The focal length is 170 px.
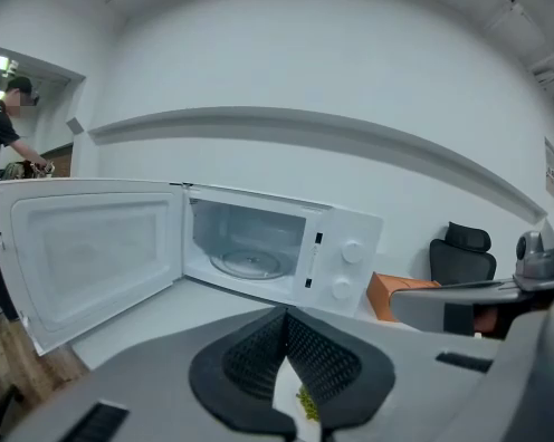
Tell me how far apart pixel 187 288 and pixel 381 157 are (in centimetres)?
115.1

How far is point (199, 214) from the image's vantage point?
465 millimetres

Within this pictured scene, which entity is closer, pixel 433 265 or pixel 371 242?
pixel 371 242

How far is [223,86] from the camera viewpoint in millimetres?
870

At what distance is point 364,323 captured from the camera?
0.34m

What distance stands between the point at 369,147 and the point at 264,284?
989mm

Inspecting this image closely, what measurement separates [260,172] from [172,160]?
2.382 ft

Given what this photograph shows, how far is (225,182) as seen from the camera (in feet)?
3.60

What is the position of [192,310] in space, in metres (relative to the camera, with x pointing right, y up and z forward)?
(-0.181, -0.189, 0.312)

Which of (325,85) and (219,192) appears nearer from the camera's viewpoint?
(219,192)

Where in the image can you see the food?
[307, 402]

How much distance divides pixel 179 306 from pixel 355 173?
3.418 feet

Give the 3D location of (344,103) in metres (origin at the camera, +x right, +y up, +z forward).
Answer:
(0.354, 0.639, 0.767)

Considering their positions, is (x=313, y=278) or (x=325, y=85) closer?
(x=313, y=278)

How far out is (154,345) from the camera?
0.19 m

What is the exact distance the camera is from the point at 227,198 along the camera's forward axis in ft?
1.17

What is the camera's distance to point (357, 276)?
291 millimetres

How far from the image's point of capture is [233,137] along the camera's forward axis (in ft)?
3.44
